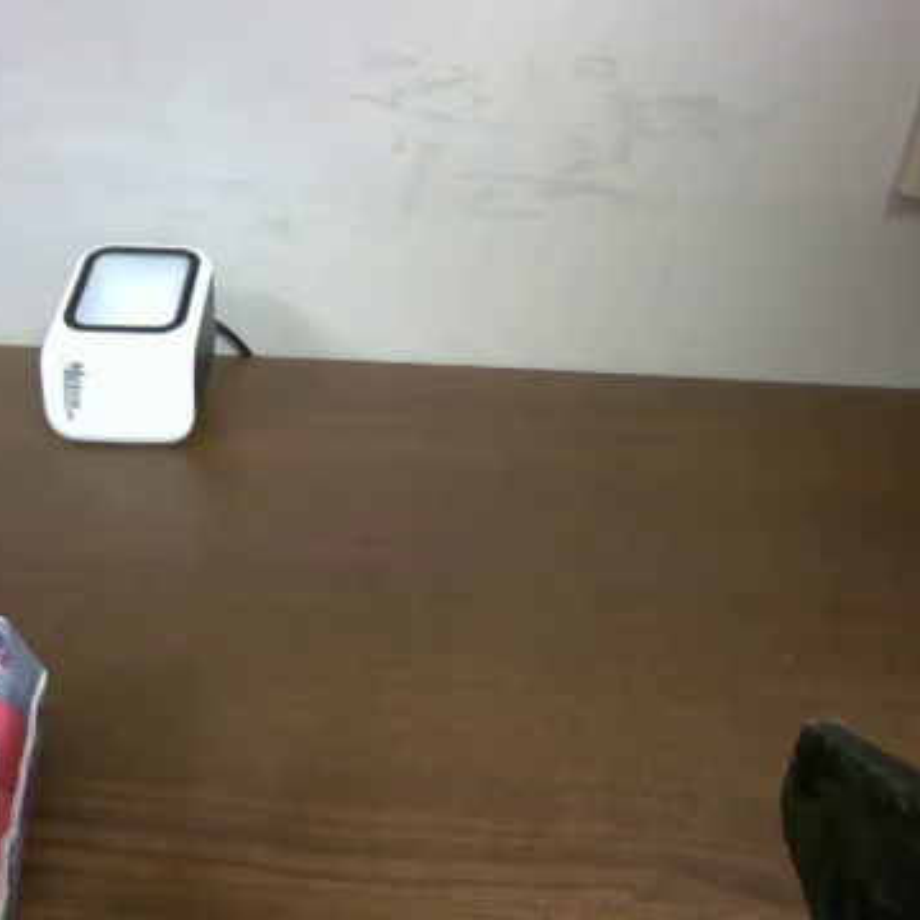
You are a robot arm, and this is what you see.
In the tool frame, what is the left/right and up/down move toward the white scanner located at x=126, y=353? Left: 15.2 cm; down: 7.4 cm
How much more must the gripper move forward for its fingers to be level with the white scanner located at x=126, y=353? 38.9 cm
